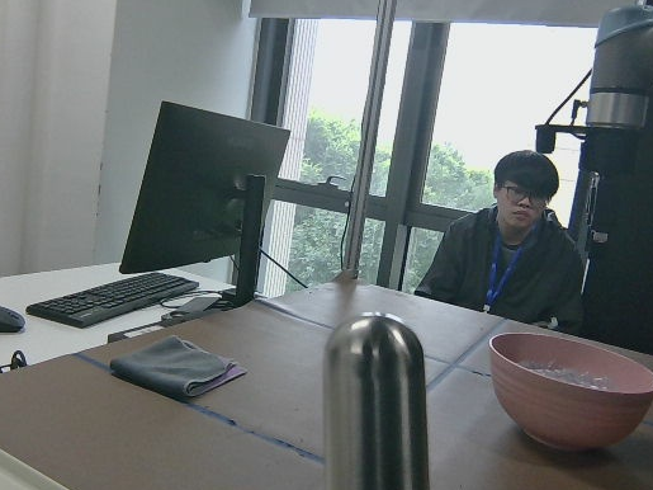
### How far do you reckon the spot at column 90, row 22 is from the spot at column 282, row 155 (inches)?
Approximately 49.6 inches.

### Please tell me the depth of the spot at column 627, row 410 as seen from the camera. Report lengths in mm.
It's 637 millimeters away.

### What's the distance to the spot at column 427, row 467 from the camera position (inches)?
The camera is 4.8 inches from the spot at column 427, row 467.

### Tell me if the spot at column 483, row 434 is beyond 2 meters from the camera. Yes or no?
no

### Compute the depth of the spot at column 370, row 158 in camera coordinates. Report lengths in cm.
Somewhere near 139.8 centimeters.

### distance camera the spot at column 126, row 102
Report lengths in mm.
Depth: 2359 millimeters.

